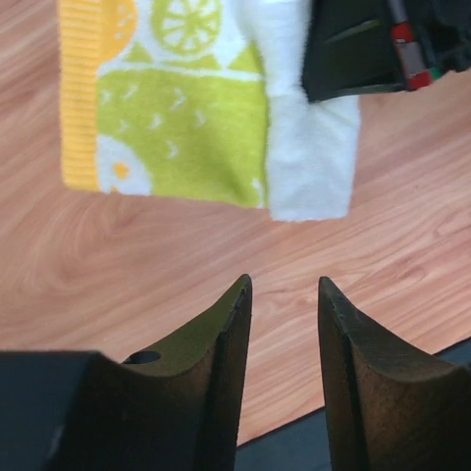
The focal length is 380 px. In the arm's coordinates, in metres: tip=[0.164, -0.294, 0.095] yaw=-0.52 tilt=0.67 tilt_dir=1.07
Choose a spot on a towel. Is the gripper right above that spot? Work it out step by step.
Towel: at (183, 100)
Spot straight below the gripper: (287, 244)
Error right in the image ≈ -0.056 m
Error up in the image ≈ 0.082 m
Image right, in the arm's axes = (cos(yaw), sin(yaw)) = (cos(-0.52), sin(-0.52)) = (0.868, -0.497)
Image up, in the arm's axes = (-sin(yaw), cos(yaw)) = (0.497, 0.868)
Move = error right · image right + error up · image up = -0.056 · (0.868, -0.497) + 0.082 · (0.497, 0.868) = (-0.008, 0.099) m
Target = tip + move = (0.164, -0.294) + (-0.008, 0.099) = (0.156, -0.195) m
Length of the move = √((-0.008)² + 0.099²) = 0.099 m
Lined up (within 0.02 m)? 0.099 ≥ 0.02, so no
